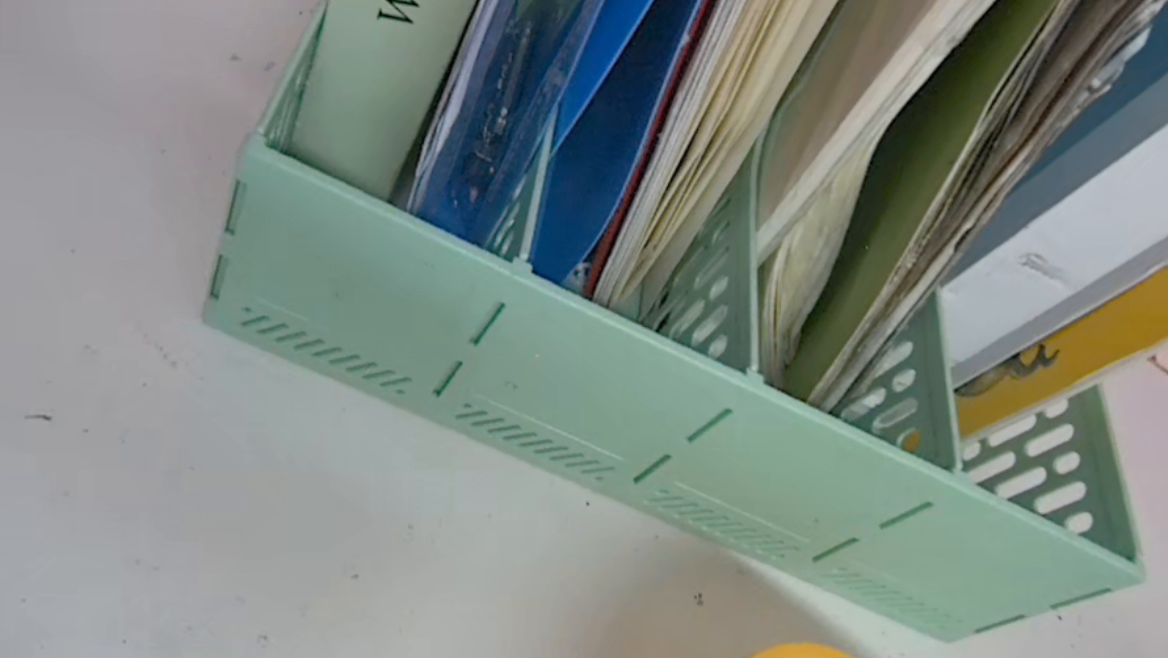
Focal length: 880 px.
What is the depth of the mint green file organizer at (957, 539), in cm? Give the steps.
True size ~ 10.3 cm
Opposite edges: (632, 504), (749, 230)
Apparent size = sqrt((749 - 632)**2 + (504 - 230)**2) = 298 px
Distance = focal length * true size / apparent size = 880 * 10.3 / 298 = 30.4 cm
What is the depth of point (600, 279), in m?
0.345
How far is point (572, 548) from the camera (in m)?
0.320
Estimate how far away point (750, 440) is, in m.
0.287
